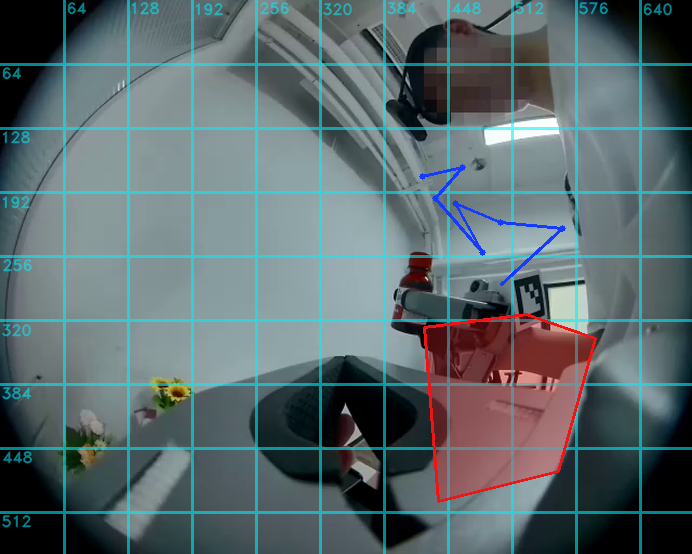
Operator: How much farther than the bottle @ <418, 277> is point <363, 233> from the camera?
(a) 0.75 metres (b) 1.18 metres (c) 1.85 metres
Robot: b
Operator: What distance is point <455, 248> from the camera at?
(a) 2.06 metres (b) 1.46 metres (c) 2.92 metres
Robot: a
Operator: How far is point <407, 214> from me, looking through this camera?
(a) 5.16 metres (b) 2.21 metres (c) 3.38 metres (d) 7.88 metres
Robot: b
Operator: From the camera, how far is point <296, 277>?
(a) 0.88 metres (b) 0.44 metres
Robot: a
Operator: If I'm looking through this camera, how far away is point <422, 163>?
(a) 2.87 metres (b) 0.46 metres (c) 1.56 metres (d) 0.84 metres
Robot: c
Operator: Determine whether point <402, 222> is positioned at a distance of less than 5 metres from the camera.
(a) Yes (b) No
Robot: a
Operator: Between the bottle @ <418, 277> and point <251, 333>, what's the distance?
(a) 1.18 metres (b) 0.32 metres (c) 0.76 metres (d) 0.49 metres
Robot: c
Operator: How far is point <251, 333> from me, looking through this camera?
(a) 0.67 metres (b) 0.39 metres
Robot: a
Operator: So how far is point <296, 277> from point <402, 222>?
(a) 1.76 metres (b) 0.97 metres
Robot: a
